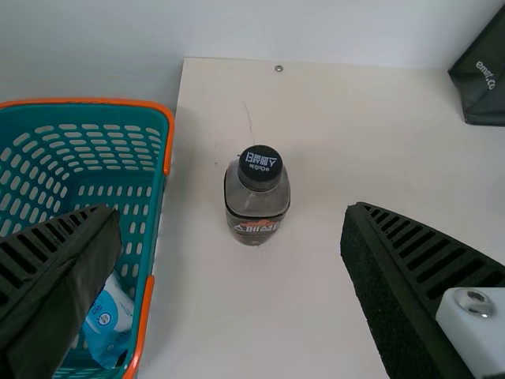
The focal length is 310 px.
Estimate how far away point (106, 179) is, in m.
0.594
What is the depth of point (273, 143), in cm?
47.9
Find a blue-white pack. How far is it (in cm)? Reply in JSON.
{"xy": [109, 319], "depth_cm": 43.2}
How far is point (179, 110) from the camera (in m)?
0.498
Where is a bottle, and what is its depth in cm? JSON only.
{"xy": [258, 198], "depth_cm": 28.2}
